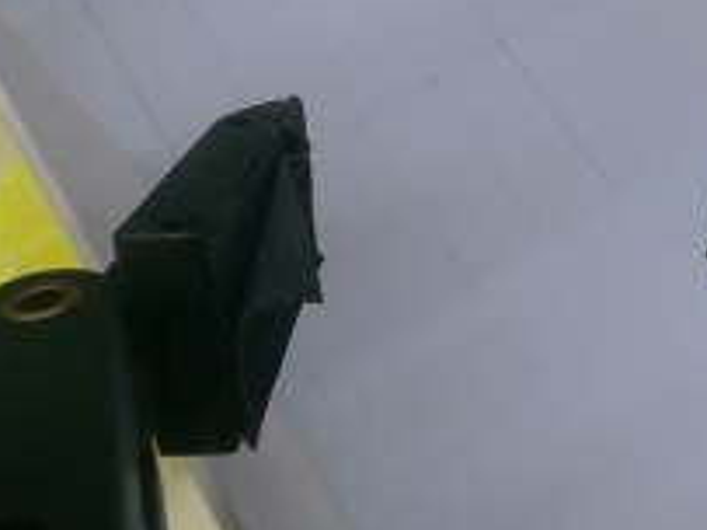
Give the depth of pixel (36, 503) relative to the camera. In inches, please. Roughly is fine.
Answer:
2 inches
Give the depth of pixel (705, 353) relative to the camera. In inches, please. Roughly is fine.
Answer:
10 inches
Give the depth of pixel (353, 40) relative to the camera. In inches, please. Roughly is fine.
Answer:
11 inches
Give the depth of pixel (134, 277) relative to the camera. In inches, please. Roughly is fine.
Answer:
3 inches
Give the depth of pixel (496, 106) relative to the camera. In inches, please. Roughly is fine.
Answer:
10 inches
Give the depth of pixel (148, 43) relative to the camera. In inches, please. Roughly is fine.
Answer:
11 inches
